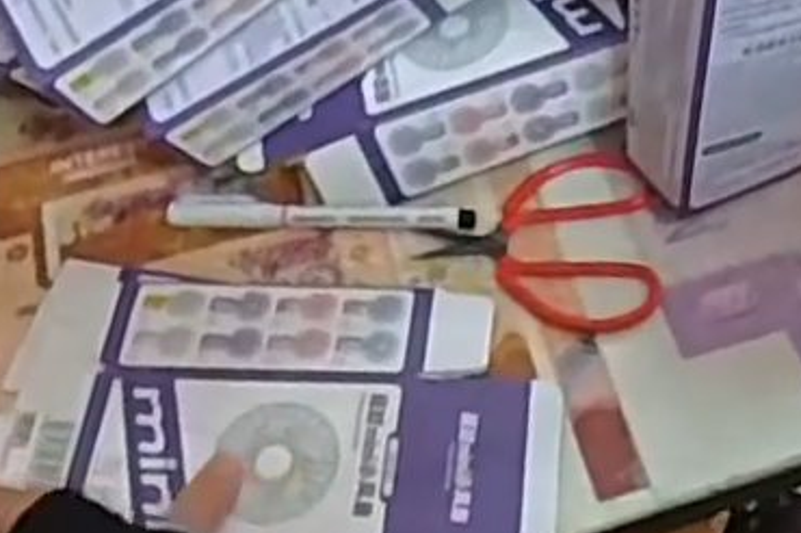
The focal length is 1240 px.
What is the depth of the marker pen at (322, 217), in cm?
56.6
